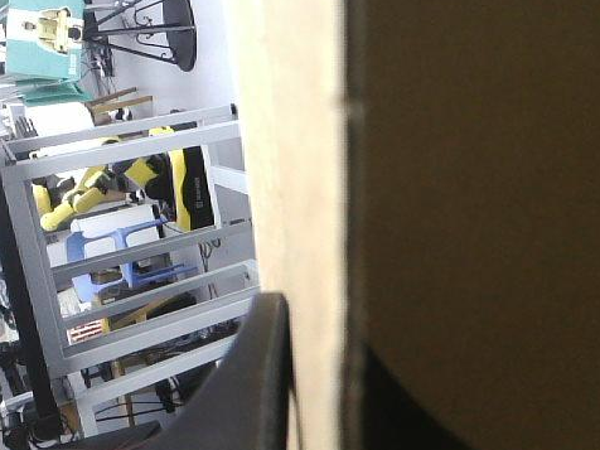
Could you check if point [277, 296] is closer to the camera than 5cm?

no

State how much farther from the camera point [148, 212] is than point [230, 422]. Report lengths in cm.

It's 383.5cm farther away.

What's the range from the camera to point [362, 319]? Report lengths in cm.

Approximately 10.0cm.

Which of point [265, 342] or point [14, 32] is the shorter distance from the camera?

Should be point [265, 342].

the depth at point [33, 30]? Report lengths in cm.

Roughly 334.4cm from the viewpoint.

